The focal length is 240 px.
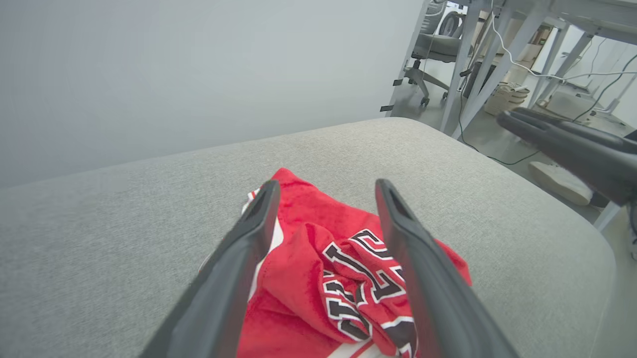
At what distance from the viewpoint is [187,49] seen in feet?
1.54

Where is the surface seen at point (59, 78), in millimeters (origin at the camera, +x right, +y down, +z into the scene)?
(-443, -158, 393)

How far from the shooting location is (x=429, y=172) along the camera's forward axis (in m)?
0.41

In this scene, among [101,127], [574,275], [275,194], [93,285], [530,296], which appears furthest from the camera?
[101,127]

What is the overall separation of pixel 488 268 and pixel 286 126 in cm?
56.7

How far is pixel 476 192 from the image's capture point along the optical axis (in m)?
0.39

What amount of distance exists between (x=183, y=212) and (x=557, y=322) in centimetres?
40.8

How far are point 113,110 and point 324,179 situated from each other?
0.44m

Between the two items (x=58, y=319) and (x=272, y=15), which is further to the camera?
(x=272, y=15)

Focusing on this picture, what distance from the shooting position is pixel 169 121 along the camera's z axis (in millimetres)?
528

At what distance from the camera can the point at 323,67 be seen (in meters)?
0.65

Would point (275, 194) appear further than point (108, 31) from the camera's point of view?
No

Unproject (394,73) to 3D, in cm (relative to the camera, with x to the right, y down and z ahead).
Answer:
(25.5, -32.4, 80.3)

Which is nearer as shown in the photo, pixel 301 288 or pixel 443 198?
pixel 301 288

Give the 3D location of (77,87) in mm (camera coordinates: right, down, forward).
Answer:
(-428, -148, 413)

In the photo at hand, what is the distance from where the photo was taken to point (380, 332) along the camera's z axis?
0.513 ft

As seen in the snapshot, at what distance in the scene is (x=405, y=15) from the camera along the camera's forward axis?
0.69m

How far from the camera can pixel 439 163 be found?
17.52 inches

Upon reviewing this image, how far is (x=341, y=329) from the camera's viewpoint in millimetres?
160

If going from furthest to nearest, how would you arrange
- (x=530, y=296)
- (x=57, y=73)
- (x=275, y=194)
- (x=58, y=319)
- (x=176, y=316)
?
1. (x=57, y=73)
2. (x=530, y=296)
3. (x=58, y=319)
4. (x=275, y=194)
5. (x=176, y=316)

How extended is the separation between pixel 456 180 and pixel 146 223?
44.1cm

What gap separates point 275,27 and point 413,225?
572mm

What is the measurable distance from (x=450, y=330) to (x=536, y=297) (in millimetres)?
306
